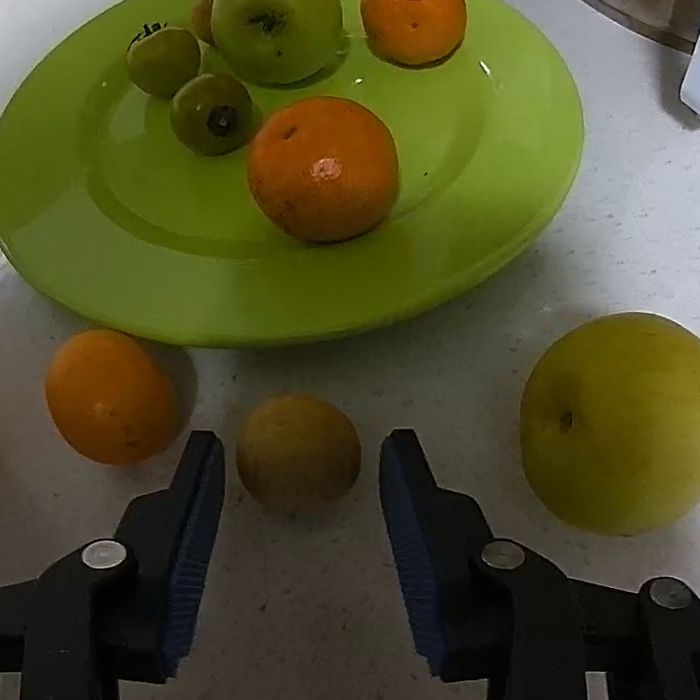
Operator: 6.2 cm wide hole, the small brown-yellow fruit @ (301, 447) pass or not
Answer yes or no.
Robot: Yes.
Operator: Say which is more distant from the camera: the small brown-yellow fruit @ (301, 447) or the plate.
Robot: The plate is further away.
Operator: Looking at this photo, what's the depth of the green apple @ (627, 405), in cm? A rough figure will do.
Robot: Roughly 10 cm from the viewpoint.
